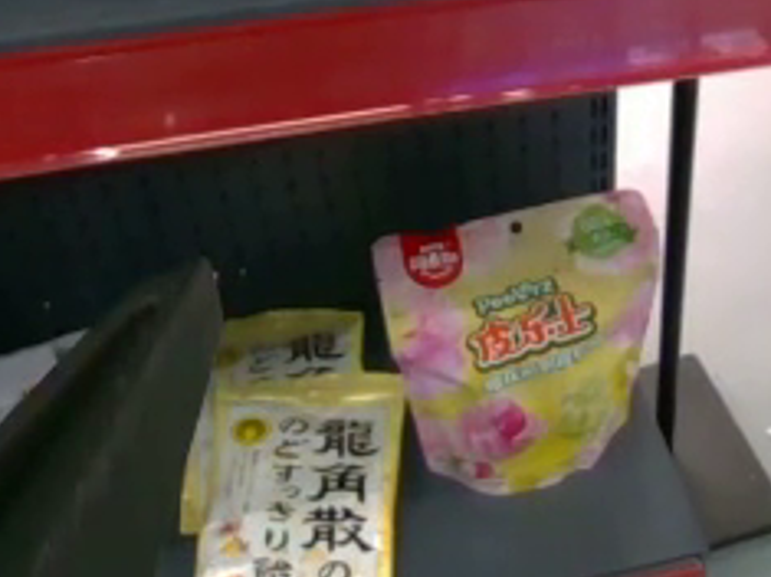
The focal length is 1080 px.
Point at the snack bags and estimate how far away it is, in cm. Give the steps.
Pixel: (303, 499)
Edge pixels: (211, 497), (395, 507)
Apparent span = √((395 − 211)² + (507 − 497)²) = 184 px
Physical span ≈ 12.2 cm
Distance = focal length × physical span / apparent span = 1080 × 12.2 / 184 = 71.6 cm
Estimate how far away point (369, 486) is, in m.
0.72
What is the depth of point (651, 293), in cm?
68.4
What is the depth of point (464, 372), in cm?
67.5
